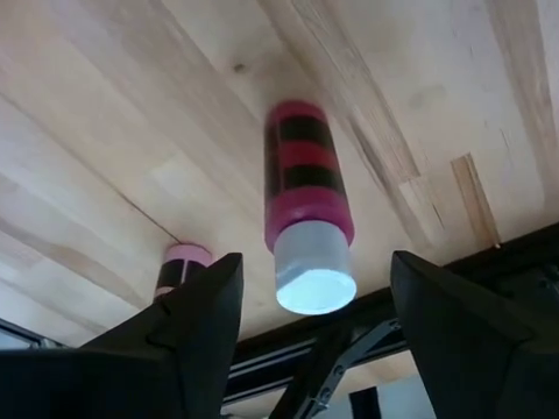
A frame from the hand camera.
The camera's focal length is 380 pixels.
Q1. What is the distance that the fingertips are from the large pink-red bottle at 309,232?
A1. 0.8 in.

